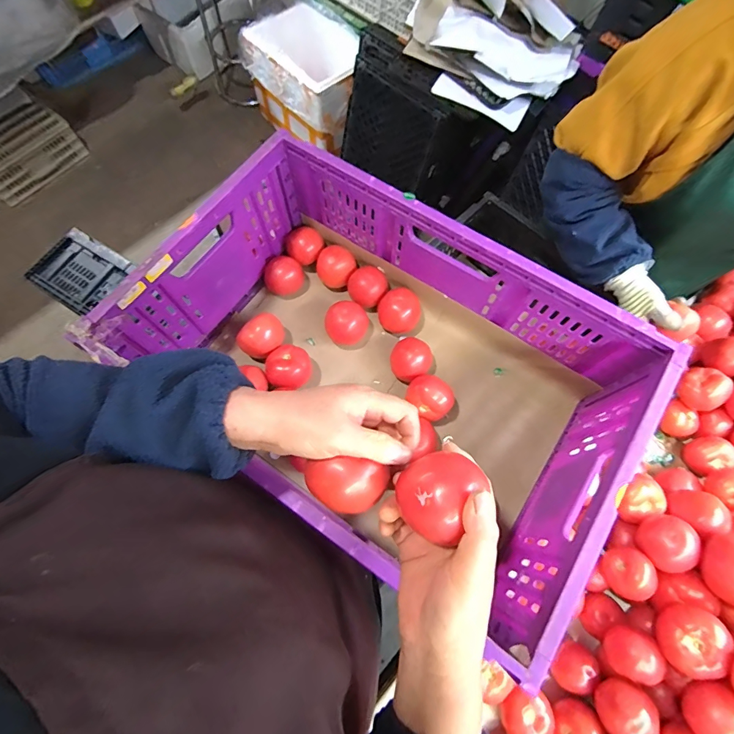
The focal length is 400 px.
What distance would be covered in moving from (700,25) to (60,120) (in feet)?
7.249

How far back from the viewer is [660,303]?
592mm

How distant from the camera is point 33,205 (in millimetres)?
1736

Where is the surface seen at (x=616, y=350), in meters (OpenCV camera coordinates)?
(0.324, -0.021, 0.519)

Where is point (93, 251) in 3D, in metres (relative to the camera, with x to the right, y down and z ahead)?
(-0.881, -0.371, 1.289)

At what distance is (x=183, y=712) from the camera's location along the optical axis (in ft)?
0.563

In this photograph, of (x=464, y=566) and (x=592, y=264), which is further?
(x=592, y=264)

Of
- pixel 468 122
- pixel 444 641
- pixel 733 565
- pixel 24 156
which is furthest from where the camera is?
pixel 24 156

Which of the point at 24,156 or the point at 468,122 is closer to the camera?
the point at 468,122

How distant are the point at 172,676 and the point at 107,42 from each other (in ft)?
8.516

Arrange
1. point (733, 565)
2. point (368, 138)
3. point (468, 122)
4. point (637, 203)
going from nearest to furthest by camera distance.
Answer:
point (733, 565)
point (637, 203)
point (468, 122)
point (368, 138)

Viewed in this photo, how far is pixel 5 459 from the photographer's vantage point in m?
0.225

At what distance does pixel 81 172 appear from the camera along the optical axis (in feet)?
6.004

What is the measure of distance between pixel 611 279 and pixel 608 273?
1.5 cm

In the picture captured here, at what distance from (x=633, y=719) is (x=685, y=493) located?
29.7 cm

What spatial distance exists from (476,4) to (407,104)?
1.013 ft

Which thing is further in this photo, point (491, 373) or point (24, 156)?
point (24, 156)

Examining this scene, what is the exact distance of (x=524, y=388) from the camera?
65.6cm

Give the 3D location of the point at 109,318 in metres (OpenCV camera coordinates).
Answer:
(-0.305, -0.057, 0.473)

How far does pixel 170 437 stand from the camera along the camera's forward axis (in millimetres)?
295

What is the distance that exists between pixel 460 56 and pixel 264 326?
1.104m

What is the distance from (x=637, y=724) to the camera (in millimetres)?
490

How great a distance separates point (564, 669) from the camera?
56.6cm
